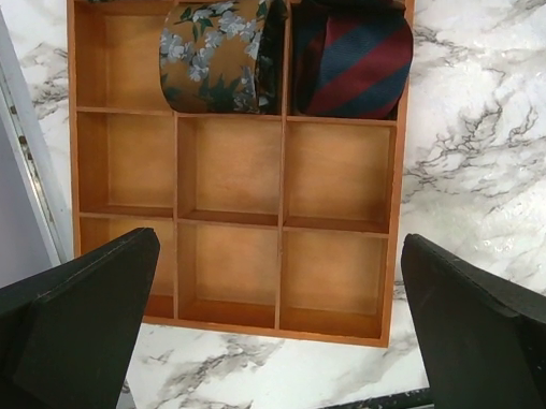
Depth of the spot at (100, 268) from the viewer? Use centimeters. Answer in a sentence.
The depth of the spot at (100, 268) is 11.0 centimeters.
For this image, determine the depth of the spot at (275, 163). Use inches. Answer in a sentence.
From the lens, the spot at (275, 163) is about 14.1 inches away.
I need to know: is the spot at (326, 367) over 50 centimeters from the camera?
nope
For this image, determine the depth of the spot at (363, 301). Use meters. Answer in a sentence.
The estimated depth of the spot at (363, 301) from the camera is 0.367 meters.
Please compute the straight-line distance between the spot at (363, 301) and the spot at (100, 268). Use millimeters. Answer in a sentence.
The distance separating the spot at (363, 301) and the spot at (100, 268) is roughly 294 millimeters.
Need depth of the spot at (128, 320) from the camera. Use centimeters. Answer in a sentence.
The z-distance from the camera to the spot at (128, 320) is 12.8 centimeters.
